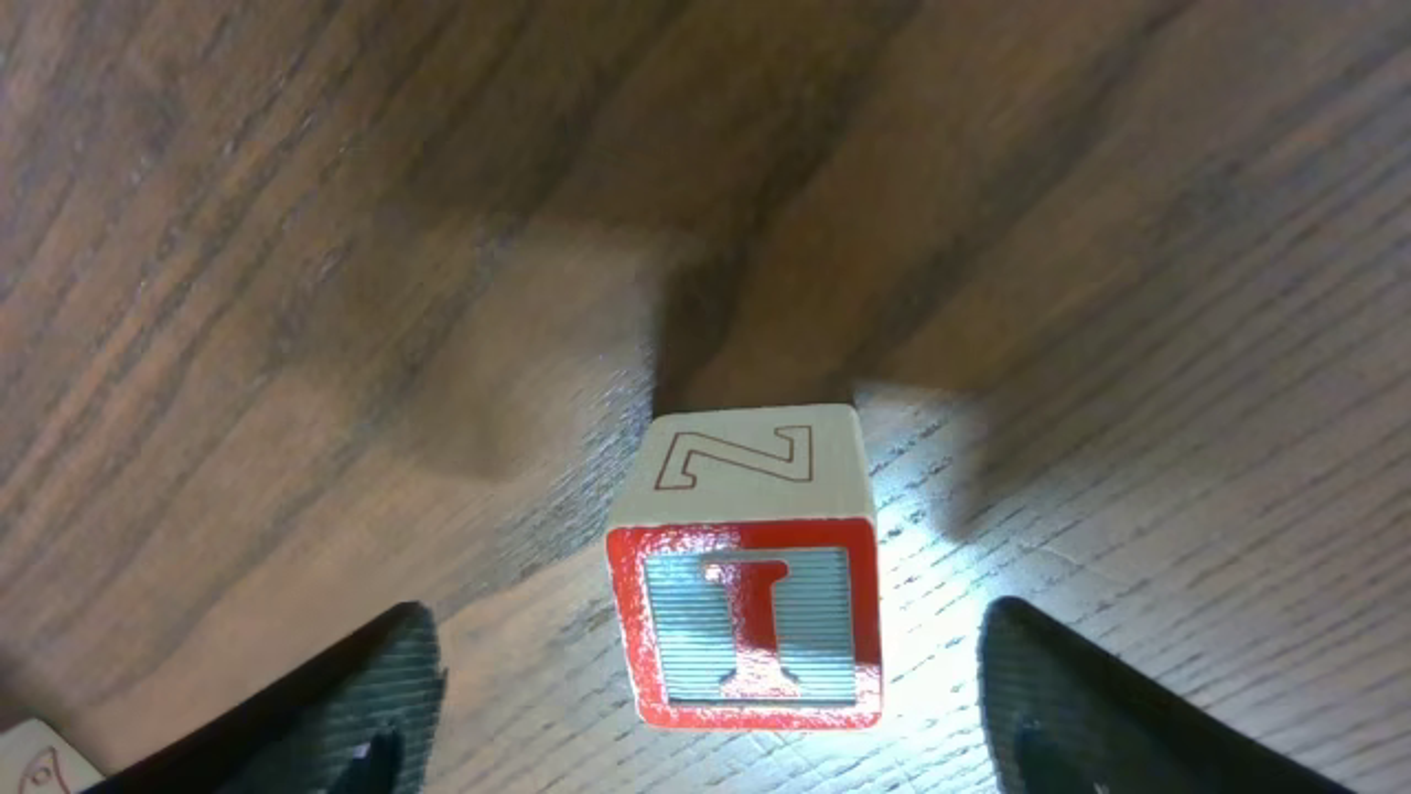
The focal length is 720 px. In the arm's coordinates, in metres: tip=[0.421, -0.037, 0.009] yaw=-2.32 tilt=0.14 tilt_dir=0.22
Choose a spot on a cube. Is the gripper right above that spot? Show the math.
Cube: at (741, 521)
Where the gripper would land: (697, 656)
Error right in the image ≈ 0.007 m
Error up in the image ≈ 0.027 m
Image right, in the arm's axes = (cos(yaw), sin(yaw)) = (cos(-2.32), sin(-2.32)) = (-0.681, -0.732)
Image up, in the arm's axes = (-sin(yaw), cos(yaw)) = (0.732, -0.681)
Move = error right × image right + error up × image up = 0.007 × (-0.681, -0.732) + 0.027 × (0.732, -0.681) = (0.015, -0.024) m
New position = tip + move = (0.421, -0.037) + (0.015, -0.024) = (0.436, -0.061) m
Distance to move = √(0.015² + (-0.024)²) = 0.028 m
Lined up (within 0.02 m)? 0.028 ≥ 0.02, so no
